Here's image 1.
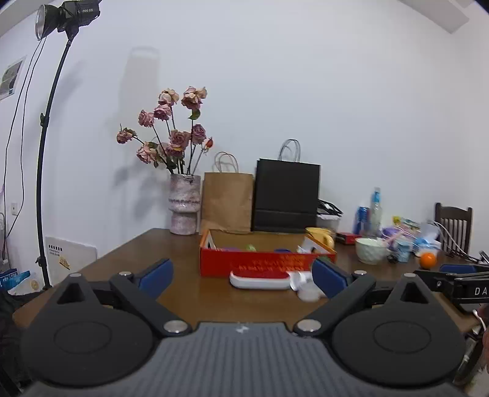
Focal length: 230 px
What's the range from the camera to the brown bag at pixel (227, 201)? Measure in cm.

92.1 cm

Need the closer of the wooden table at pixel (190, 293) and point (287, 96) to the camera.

the wooden table at pixel (190, 293)

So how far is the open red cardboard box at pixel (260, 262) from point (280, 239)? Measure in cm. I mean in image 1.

25.3 cm

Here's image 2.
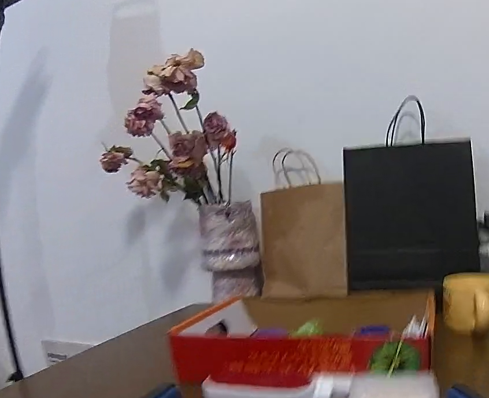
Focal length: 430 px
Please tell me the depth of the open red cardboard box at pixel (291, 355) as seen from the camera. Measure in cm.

46.4 cm

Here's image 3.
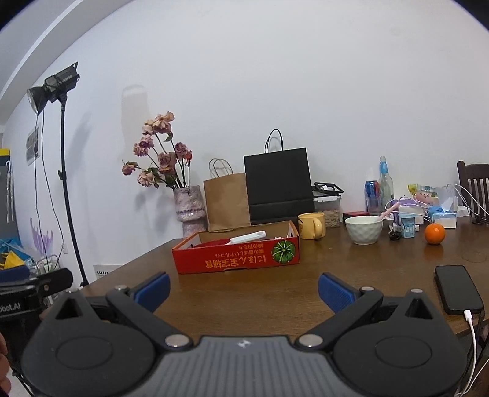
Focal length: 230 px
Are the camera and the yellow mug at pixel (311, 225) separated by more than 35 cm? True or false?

true

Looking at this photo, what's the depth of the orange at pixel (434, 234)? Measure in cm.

45.0 cm

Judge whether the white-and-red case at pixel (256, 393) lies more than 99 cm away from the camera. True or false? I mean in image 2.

false

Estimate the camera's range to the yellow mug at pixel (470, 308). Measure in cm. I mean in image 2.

58.0 cm

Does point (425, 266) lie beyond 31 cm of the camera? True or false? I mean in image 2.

true

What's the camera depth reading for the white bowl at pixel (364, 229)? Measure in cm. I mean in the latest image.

56.9 cm

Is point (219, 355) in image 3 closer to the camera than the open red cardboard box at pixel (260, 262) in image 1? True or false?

true

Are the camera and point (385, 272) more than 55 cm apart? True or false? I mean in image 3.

false

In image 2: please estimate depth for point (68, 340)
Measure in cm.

138.6 cm

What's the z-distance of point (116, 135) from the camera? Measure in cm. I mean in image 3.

112.7 cm

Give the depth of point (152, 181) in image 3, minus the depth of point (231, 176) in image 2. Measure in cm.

-15.2 cm

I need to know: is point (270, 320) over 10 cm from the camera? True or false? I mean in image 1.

true

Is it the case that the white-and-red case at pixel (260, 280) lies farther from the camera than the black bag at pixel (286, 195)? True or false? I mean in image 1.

false

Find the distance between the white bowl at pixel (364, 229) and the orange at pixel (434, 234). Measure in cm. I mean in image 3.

21.2 cm

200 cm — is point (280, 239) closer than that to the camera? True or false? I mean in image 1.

true

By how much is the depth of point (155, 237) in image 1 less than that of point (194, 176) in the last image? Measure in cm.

25.5 cm

